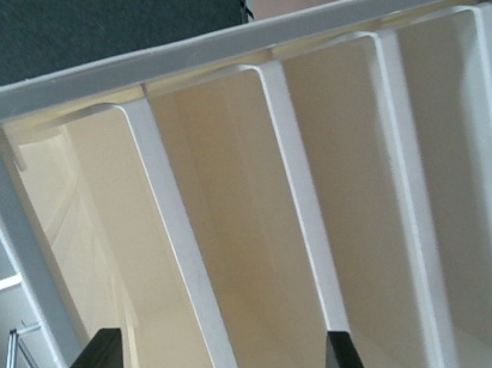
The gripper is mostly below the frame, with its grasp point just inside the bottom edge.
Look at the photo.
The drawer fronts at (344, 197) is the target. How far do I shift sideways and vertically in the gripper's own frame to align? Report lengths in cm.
Shift 7.0 cm right and 4.5 cm up.
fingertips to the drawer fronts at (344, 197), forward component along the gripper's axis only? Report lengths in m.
Something like 0.139 m.
